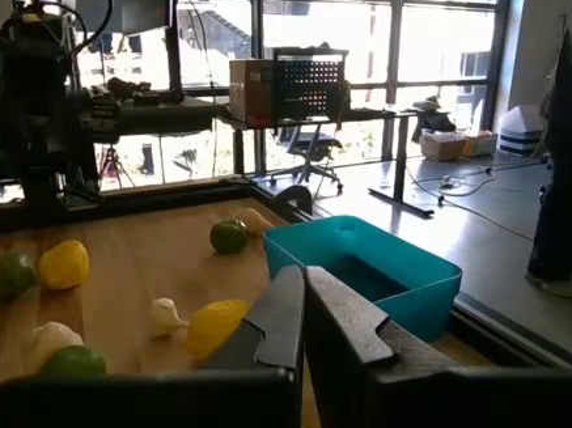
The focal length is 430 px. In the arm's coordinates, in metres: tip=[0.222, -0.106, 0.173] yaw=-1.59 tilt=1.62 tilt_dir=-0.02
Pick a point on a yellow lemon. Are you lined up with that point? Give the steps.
Yellow lemon: pixel (64, 262)
Where the gripper would land if lowered vertically: below the image
Gap right in the image ≈ -0.242 m
Gap up in the image ≈ 0.340 m
Image right, in the arm's axes = (cos(yaw), sin(yaw)) = (cos(-1.59), sin(-1.59)) = (-0.019, -1.000)
Image up, in the arm's axes = (-sin(yaw), cos(yaw)) = (1.000, -0.019)
Move = gap right × image right + gap up × image up = -0.242 × (-0.019, -1.000) + 0.340 × (1.000, -0.019) = (0.345, 0.236) m
Target = tip + move = (0.222, -0.106) + (0.345, 0.236) = (0.567, 0.130) m
Length of the move = √(0.345² + 0.236²) = 0.418 m
Lined up (within 0.02 m)? 0.418 ≥ 0.02, so no
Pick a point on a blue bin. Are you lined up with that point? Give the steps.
Blue bin: pixel (320, 241)
Where the gripper would land if lowered vertically: below the image
Gap right in the image ≈ 0.051 m
Gap up in the image ≈ 0.379 m
Image right, in the arm's axes = (cos(yaw), sin(yaw)) = (cos(-1.59), sin(-1.59)) = (-0.019, -1.000)
Image up, in the arm's axes = (-sin(yaw), cos(yaw)) = (1.000, -0.019)
Move = gap right × image right + gap up × image up = 0.051 × (-0.019, -1.000) + 0.379 × (1.000, -0.019) = (0.378, -0.058) m
Target = tip + move = (0.222, -0.106) + (0.378, -0.058) = (0.600, -0.164) m
Length of the move = √(0.378² + (-0.058)²) = 0.382 m
Lined up (within 0.02 m)? 0.382 ≥ 0.02, so no
